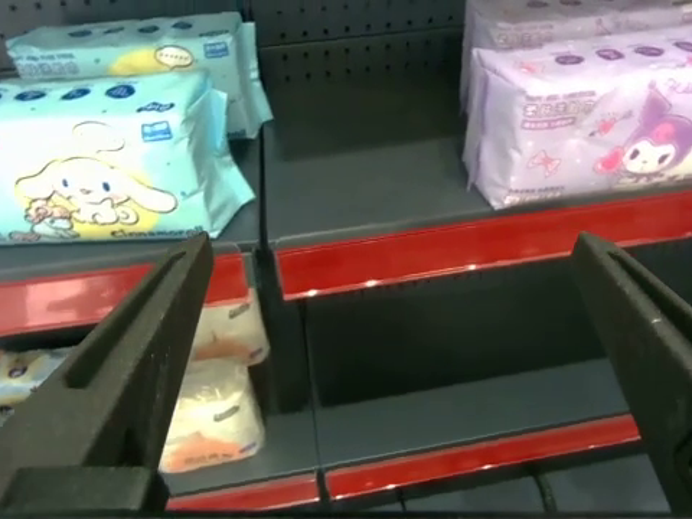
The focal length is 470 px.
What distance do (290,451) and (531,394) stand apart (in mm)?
370

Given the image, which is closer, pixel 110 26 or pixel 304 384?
pixel 110 26

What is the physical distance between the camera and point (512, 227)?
0.38 m

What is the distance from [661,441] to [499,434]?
0.64m

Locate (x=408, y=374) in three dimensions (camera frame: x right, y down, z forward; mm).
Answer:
(99, 181, 746)

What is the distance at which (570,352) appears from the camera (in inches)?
29.95

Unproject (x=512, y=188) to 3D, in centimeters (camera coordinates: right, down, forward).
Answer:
(12.8, -5.5, 36.4)

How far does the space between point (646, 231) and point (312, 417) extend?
1.639 feet

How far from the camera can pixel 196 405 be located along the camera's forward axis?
21.82 inches

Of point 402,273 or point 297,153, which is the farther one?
point 297,153

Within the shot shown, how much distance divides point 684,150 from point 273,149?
35.5 centimetres

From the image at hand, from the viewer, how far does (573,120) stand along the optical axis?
0.33 metres

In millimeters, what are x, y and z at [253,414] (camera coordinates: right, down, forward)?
(-120, 200, 612)

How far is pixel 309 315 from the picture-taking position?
821 mm

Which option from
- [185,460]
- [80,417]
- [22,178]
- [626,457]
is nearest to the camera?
[80,417]

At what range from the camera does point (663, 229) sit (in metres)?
0.40

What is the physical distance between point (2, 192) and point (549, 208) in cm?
40.6

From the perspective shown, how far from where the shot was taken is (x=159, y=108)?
0.31 meters

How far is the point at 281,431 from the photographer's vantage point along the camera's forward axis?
681 millimetres

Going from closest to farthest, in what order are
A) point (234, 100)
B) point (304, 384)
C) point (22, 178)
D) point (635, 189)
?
point (22, 178) < point (635, 189) < point (234, 100) < point (304, 384)

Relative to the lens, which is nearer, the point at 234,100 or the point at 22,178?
the point at 22,178

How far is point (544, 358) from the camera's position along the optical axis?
75.8 cm

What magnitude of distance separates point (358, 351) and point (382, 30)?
471 millimetres
